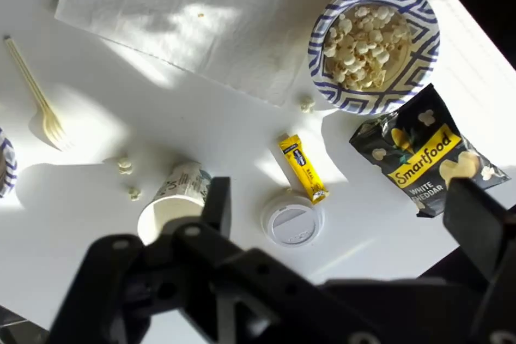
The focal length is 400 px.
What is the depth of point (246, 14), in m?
0.465
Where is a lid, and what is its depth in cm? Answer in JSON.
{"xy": [293, 219], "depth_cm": 57.0}
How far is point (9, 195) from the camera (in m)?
0.547
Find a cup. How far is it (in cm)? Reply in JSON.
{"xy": [189, 186], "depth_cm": 46.5}
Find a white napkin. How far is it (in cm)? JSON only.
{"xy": [216, 10], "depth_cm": 46.2}
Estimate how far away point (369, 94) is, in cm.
49.8
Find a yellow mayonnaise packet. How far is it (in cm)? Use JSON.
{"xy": [291, 145], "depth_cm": 52.5}
